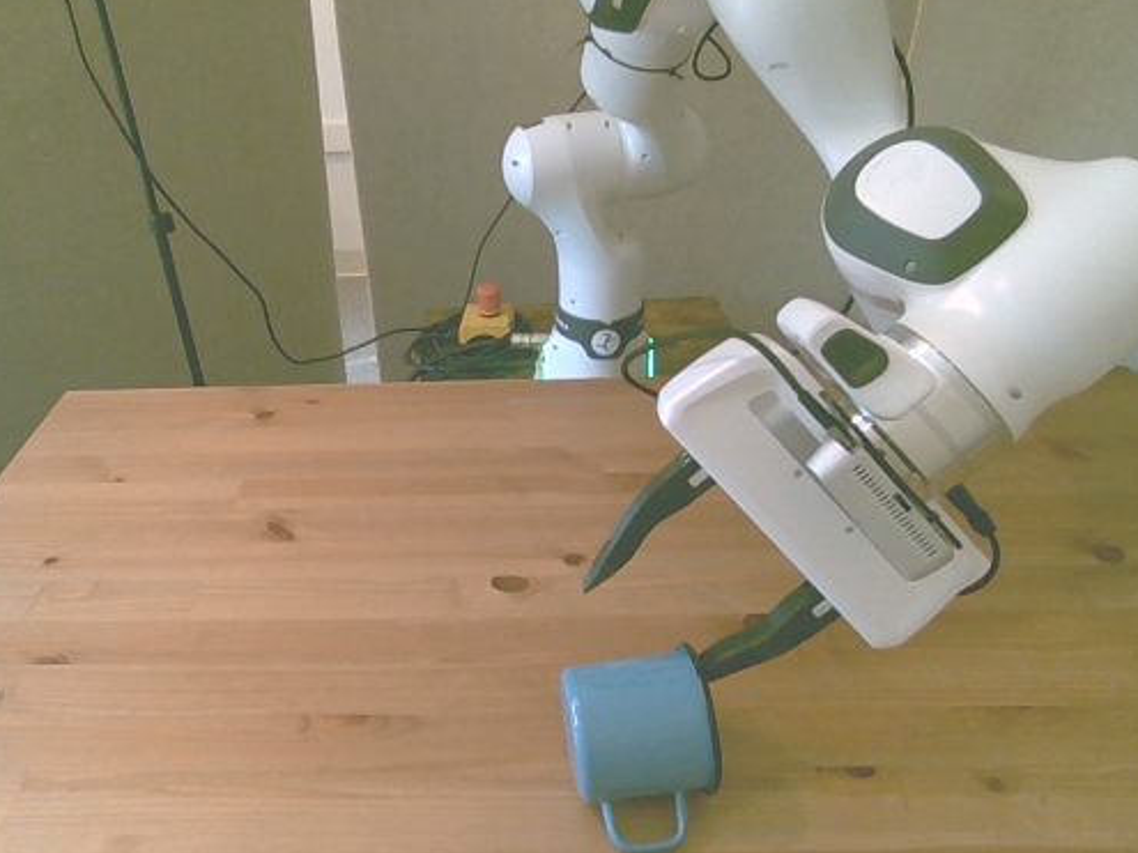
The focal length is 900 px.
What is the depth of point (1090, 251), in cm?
42.8
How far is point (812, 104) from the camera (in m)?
0.64
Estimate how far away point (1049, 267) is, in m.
0.43
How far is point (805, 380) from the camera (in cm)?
46.4
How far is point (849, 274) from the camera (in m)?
0.52
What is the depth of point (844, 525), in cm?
49.2
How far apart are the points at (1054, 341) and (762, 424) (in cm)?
13.9
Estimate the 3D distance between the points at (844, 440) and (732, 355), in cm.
7.5
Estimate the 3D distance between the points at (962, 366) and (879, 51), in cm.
28.6
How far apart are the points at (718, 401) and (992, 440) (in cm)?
13.3
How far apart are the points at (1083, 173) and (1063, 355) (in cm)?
9.5
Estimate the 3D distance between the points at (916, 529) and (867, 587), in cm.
4.1
